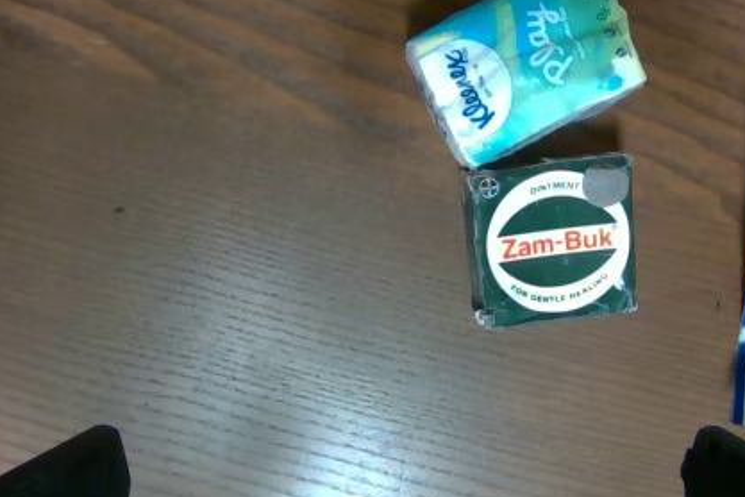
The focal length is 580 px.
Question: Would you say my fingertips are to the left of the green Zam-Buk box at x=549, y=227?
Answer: Yep

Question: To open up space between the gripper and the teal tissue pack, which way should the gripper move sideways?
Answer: left

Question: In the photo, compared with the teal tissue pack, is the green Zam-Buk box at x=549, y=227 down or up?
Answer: down

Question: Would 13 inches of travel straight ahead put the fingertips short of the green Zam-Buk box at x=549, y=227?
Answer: Nope

